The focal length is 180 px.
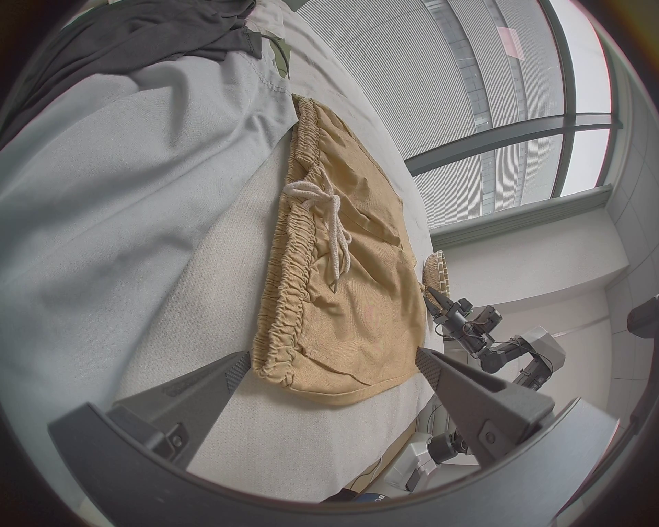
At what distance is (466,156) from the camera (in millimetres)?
1000

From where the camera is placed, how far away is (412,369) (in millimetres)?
354

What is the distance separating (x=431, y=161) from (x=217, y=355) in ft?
5.272

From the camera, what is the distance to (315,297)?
0.475 feet

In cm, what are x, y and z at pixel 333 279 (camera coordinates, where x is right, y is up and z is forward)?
(0.5, -1.5, 17.6)

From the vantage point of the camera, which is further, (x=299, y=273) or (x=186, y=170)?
(x=299, y=273)

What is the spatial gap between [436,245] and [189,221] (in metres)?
2.230

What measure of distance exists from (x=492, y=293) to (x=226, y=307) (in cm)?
226.2

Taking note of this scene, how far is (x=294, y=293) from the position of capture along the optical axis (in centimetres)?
12.0

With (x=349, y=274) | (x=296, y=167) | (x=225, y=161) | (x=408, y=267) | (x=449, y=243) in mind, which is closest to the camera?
(x=225, y=161)

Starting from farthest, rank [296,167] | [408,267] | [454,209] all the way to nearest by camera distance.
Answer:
[454,209] > [408,267] > [296,167]

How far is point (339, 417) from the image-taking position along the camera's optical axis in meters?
0.157

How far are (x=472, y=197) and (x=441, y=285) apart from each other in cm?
146.2

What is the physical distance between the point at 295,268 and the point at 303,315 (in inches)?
1.38

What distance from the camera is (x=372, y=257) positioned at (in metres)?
0.242

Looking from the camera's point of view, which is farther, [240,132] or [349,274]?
[349,274]

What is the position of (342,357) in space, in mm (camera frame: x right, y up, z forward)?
(14, -101, 177)

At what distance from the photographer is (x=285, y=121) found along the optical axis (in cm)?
15.3

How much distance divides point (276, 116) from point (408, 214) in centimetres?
61.3

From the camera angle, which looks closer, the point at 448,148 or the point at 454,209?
the point at 448,148

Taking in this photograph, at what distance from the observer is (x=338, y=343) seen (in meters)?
0.178

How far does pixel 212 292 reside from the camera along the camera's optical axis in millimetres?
96

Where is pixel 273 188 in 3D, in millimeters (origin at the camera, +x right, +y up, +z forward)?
(-51, 69, 153)
